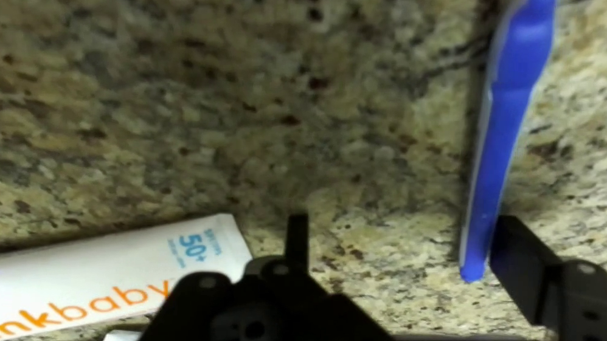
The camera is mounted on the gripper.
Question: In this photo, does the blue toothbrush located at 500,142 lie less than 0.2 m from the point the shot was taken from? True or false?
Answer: true

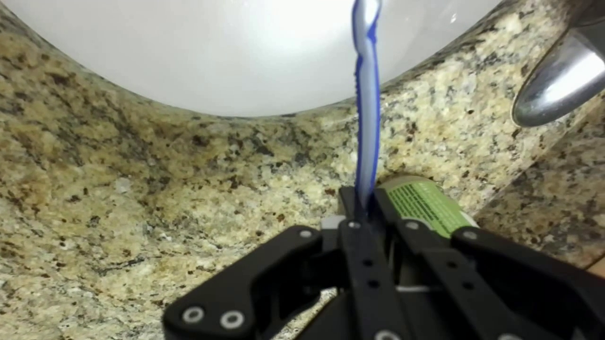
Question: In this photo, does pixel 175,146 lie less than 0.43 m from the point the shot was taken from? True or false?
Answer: true

